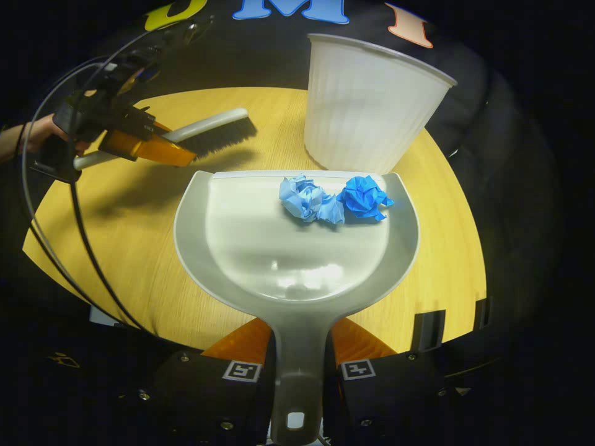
Locate a grey dustpan and estimate the distance from the camera (centimeters). <293, 248>, 16 cm
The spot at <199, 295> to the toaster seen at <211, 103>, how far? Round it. I can't answer that: there isn't a toaster in the photo.
